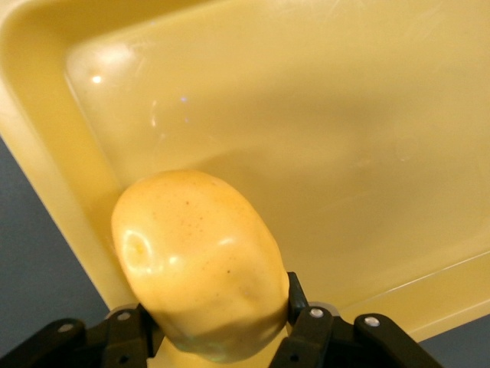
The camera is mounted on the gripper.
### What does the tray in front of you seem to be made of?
Smooth, shiny plastic

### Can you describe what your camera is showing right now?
A yellowish, potato-like object is between the black fingers of a gripper, over a yellow tray on a dark grey surface.

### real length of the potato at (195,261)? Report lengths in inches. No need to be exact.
close to 3 inches

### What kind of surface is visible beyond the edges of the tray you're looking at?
There is a plain dark grey surface beyond the tray's edges.

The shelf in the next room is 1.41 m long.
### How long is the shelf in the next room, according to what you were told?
The shelf in the next room is 1.41 m long.

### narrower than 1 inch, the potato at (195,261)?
nope

